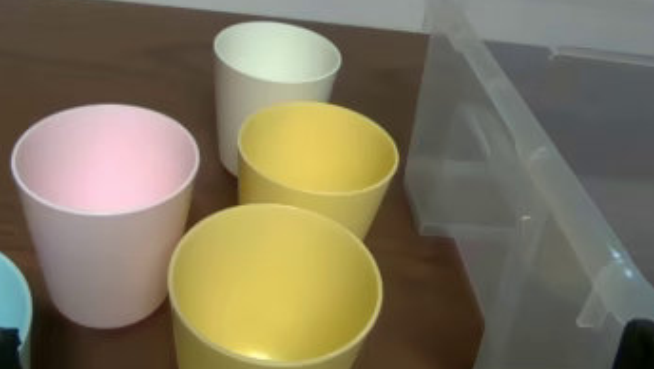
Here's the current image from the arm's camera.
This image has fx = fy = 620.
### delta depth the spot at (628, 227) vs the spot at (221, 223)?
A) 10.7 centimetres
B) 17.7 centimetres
B

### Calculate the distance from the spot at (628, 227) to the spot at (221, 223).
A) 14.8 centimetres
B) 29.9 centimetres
B

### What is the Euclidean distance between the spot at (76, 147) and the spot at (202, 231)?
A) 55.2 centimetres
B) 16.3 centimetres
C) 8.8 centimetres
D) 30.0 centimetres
C

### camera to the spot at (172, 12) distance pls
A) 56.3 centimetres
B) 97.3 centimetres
A

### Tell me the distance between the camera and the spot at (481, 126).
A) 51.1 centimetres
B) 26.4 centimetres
B

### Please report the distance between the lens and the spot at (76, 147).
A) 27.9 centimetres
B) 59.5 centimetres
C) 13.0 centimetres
A

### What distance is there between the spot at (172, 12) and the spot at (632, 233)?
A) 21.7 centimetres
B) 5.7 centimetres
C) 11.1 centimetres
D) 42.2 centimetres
D

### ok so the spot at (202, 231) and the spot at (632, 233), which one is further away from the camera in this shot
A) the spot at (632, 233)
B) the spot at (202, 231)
A

